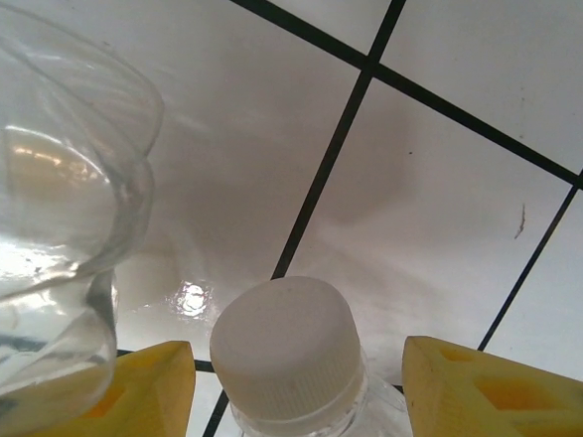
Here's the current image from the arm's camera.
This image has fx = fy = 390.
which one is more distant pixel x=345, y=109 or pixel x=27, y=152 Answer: pixel x=345, y=109
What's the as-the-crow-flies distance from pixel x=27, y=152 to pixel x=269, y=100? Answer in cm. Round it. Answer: approx. 6 cm
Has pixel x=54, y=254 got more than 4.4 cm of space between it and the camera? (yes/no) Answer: yes
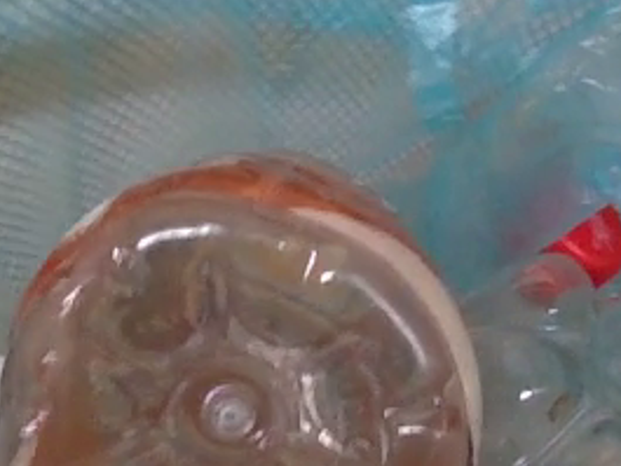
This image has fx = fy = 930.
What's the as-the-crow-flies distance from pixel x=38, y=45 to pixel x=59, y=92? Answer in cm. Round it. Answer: approx. 1 cm
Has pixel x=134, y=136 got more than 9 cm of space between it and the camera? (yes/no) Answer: yes
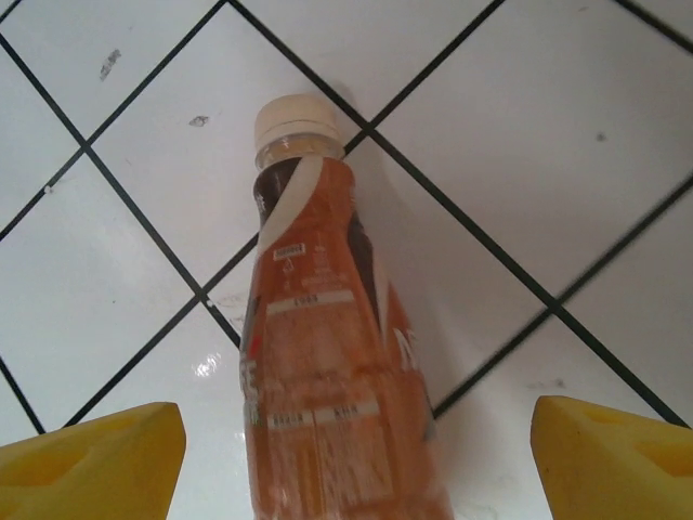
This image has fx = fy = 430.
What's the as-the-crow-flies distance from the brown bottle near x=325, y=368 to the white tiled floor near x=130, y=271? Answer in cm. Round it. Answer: approx. 13 cm
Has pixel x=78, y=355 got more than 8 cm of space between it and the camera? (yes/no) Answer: yes
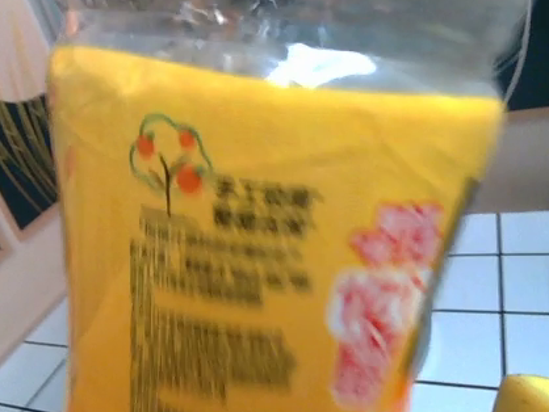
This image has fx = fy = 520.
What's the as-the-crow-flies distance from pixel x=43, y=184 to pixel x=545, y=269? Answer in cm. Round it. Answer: approx. 70 cm
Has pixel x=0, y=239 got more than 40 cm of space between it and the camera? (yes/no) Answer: yes
